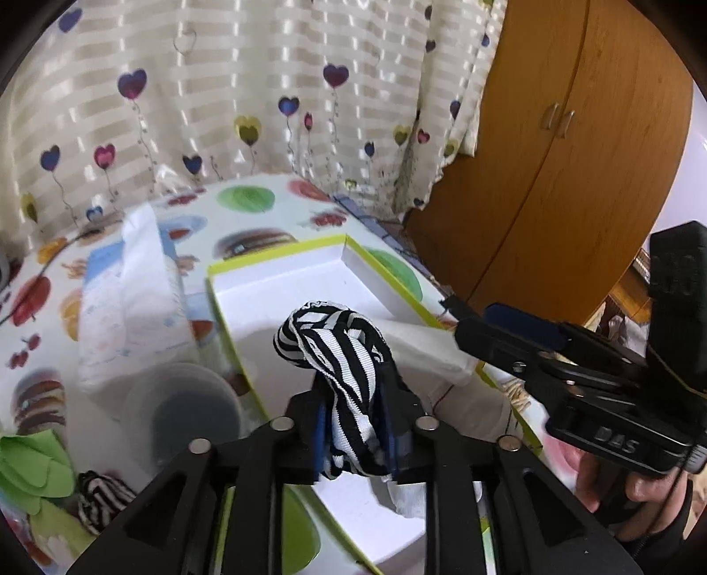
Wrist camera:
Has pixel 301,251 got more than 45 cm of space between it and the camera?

nope

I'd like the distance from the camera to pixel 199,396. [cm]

11.6 cm

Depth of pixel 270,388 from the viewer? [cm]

18.4 cm

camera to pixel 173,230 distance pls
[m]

0.290 m

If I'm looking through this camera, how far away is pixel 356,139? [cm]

64.6 cm

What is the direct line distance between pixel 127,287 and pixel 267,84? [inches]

20.0 in

